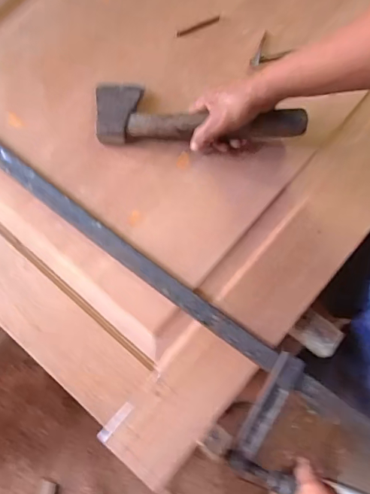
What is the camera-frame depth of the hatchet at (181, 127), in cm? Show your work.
Opposite edges: (95, 116), (308, 116)
Actual size parallel to the image plane ≈ 32.6 cm
Apparent size = 308 - 95 = 213 px
Focal length ≈ 430 px
Distance from the camera = focal length · actual size / apparent size = 430 · 32.6 / 213 = 65.8 cm
